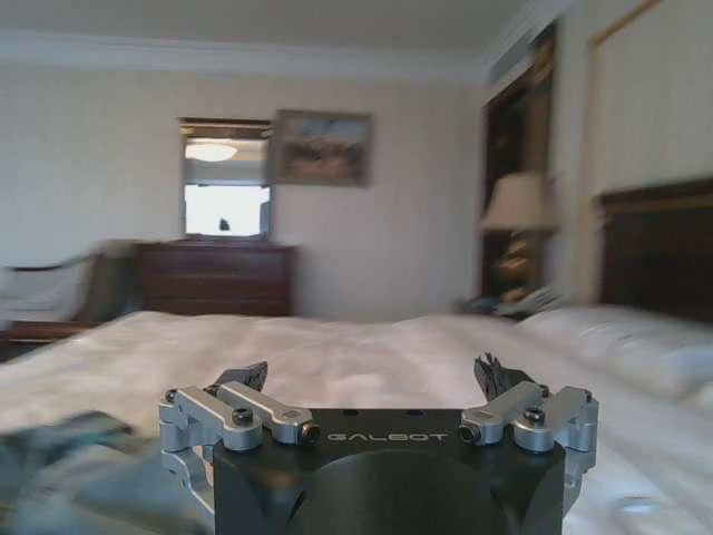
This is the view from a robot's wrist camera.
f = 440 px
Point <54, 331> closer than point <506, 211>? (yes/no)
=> yes
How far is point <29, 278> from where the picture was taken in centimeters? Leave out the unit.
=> 347
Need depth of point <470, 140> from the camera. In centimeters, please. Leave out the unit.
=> 376
